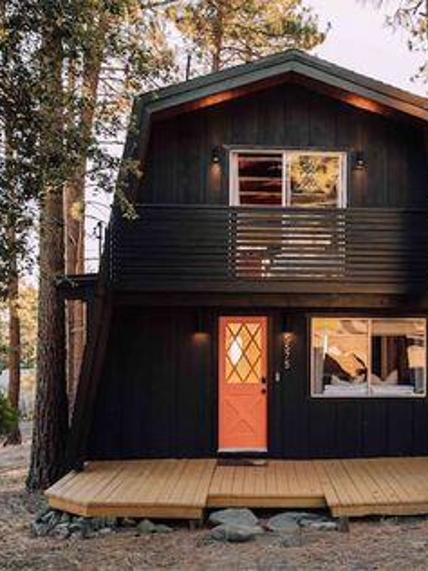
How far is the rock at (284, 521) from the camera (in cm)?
747.7
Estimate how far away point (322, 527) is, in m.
7.38
